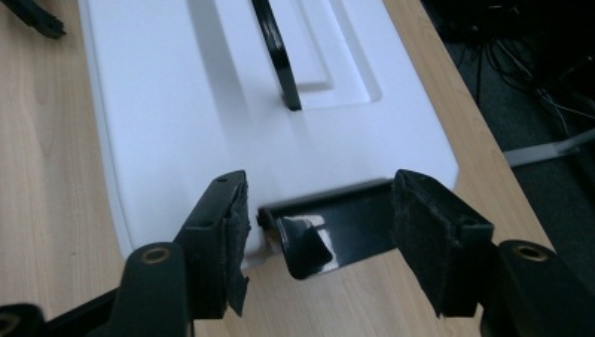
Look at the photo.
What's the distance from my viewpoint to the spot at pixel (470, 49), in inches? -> Around 56.7 in.
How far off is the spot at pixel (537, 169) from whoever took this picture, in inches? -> Around 51.2 in.
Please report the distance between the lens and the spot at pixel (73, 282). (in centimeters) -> Around 22.7 cm.
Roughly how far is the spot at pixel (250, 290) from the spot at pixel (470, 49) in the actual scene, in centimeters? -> Around 155.9 cm.
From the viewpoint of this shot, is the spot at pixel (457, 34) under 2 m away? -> Yep.
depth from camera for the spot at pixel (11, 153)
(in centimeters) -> Around 24.4 cm.
